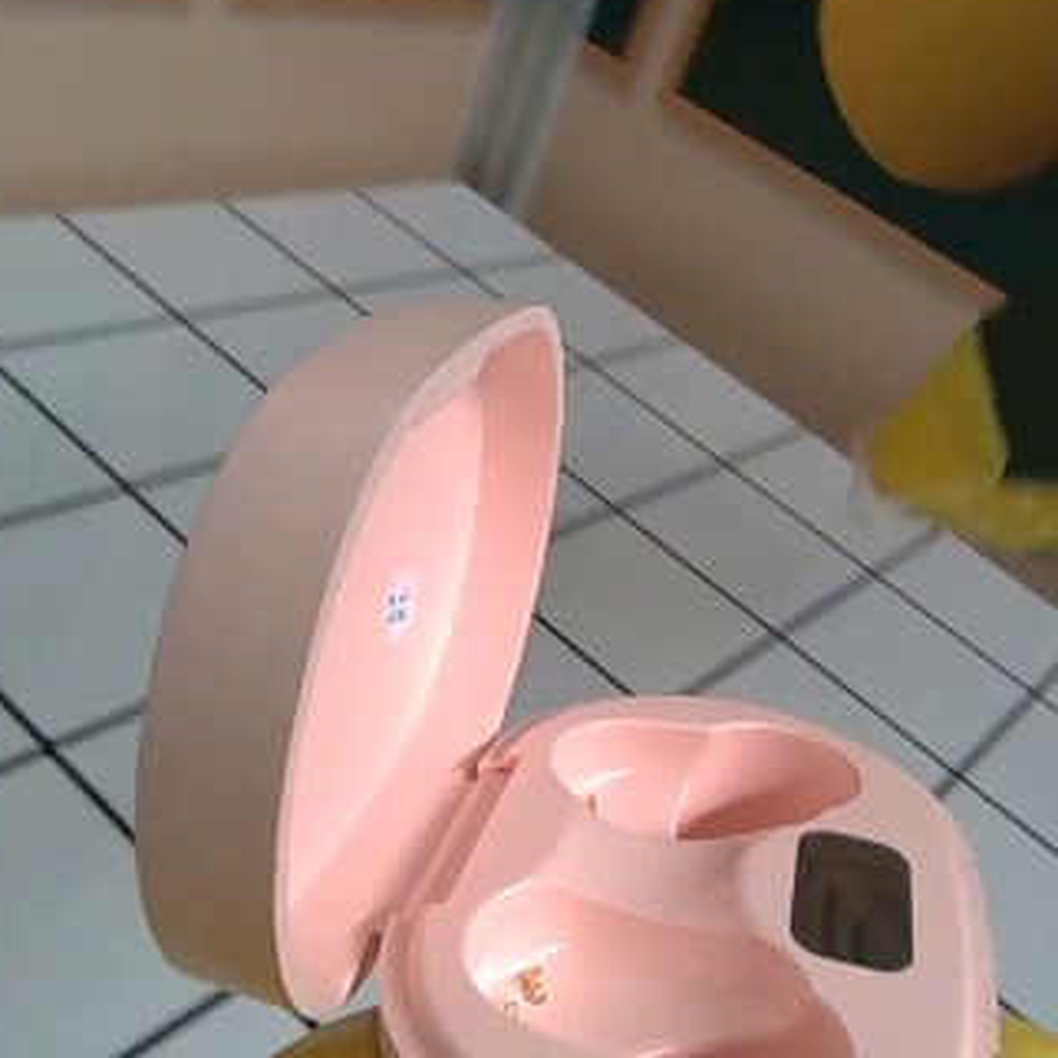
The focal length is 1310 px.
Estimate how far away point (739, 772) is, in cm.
11.4
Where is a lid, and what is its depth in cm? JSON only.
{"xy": [360, 749], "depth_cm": 9.3}
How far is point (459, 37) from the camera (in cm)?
81.3
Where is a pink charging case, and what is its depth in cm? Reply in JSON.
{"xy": [677, 931], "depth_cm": 8.6}
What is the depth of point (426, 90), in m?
0.818
